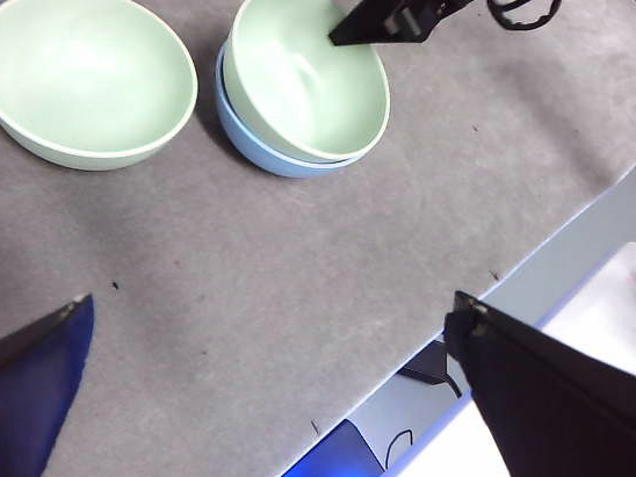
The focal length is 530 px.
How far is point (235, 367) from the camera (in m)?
0.35
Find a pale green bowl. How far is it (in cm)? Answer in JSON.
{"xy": [305, 70], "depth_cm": 45.1}
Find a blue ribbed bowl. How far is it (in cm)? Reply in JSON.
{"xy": [243, 127], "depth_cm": 36.7}
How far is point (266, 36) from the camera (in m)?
0.43
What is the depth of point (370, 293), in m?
0.41
